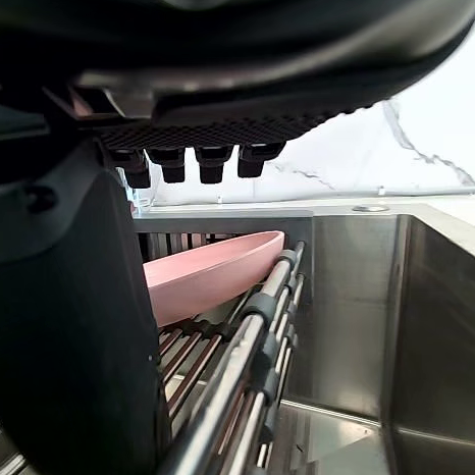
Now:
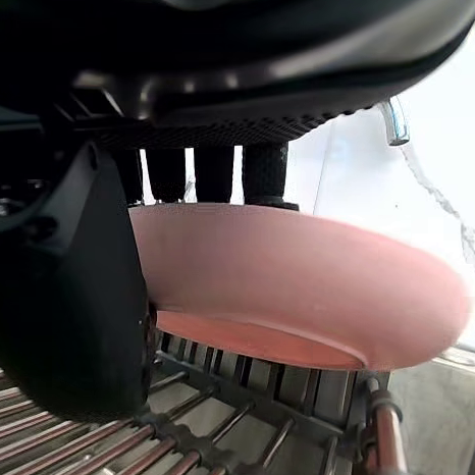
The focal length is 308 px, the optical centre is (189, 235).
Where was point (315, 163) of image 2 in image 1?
hidden
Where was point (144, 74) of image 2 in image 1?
on the gripper
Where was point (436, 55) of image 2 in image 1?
on the gripper
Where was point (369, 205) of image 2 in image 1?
hidden
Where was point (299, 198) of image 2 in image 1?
hidden
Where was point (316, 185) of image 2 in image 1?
hidden
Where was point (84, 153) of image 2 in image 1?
on the gripper
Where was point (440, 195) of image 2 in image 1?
hidden
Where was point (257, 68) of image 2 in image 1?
on the gripper
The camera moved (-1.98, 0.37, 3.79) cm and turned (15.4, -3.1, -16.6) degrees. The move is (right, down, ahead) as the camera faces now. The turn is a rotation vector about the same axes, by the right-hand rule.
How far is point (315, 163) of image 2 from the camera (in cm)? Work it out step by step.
Same point in image 1: hidden, so can't triangulate
Depth ≈ 41.3 cm
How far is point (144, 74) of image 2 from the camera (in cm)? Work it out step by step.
Same point in image 1: it moves with the camera, so can't triangulate
Depth ≈ 5.3 cm
